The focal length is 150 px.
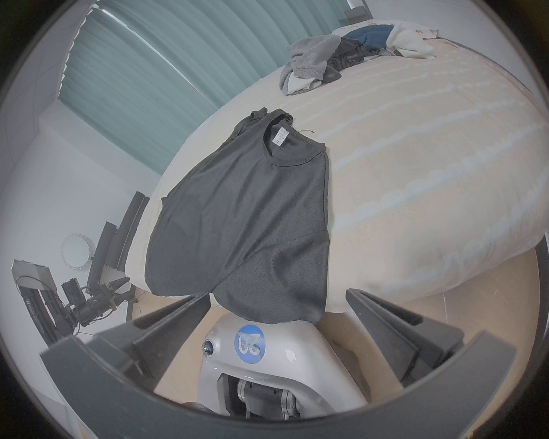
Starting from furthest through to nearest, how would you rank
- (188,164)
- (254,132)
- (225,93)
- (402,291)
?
(225,93)
(188,164)
(254,132)
(402,291)

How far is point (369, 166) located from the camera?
0.15 meters

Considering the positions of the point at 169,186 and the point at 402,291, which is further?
the point at 169,186

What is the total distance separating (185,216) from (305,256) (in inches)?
12.84

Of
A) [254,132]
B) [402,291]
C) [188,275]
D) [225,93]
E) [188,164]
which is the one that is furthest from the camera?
[225,93]

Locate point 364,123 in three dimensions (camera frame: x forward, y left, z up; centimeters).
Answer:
(17.5, -13.4, 14.2)

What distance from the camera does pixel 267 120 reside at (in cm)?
28.1

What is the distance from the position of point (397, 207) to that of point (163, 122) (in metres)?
2.31

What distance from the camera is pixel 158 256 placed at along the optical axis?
1.140ft

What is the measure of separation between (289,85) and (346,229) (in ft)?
1.47

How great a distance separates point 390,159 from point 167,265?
453 millimetres

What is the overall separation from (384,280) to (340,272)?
0.135 ft

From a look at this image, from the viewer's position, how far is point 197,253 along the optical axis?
246 millimetres

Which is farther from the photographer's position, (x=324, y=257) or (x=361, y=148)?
(x=361, y=148)

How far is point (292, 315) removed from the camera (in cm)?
14.9

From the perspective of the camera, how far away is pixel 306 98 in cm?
30.2

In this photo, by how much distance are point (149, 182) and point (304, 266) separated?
285.6 cm

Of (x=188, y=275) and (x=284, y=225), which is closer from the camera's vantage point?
(x=284, y=225)

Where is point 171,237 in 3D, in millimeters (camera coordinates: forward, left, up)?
(343, 272, -45)

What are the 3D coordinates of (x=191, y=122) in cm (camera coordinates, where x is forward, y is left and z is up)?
(145.9, 100.0, 117.9)

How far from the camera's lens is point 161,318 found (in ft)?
0.16

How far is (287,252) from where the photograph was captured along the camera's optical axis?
0.494ft

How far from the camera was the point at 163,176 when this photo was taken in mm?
973
